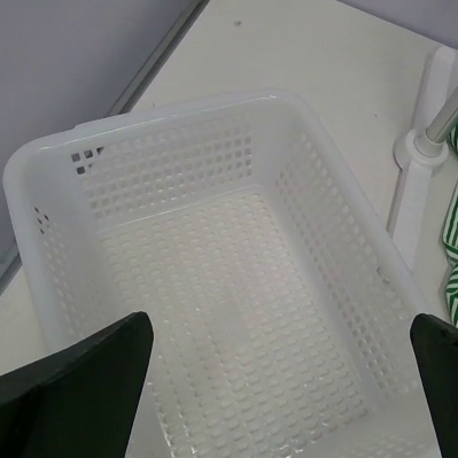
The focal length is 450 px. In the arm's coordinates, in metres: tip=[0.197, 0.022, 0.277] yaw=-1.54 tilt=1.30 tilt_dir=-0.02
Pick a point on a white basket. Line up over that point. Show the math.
White basket: at (216, 215)
Where the gripper would land: (237, 419)
Error right in the image ≈ -0.033 m
Error up in the image ≈ 0.203 m
Image right, in the arm's axes = (cos(yaw), sin(yaw)) = (cos(-1.54), sin(-1.54)) = (0.031, -1.000)
Image up, in the arm's axes = (-sin(yaw), cos(yaw)) = (1.000, 0.031)
Move = error right * image right + error up * image up = -0.033 * (0.031, -1.000) + 0.203 * (1.000, 0.031) = (0.202, 0.039) m
New position = tip + move = (0.197, 0.022) + (0.202, 0.039) = (0.399, 0.061) m
Distance to move = sqrt(0.202^2 + 0.039^2) = 0.206 m
Already lined up (within 0.02 m)? 0.206 >= 0.02, so no
